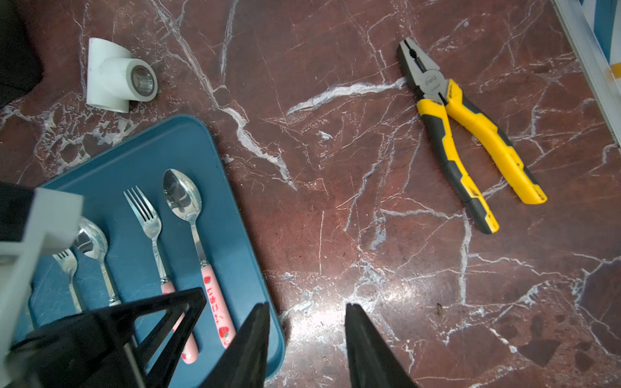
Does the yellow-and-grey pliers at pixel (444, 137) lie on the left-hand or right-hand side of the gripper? right
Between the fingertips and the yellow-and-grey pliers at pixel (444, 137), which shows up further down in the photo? the fingertips
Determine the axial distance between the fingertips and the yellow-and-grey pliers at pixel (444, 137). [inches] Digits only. 5.0
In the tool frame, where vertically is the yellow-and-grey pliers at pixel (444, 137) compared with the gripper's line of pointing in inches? up 1.7
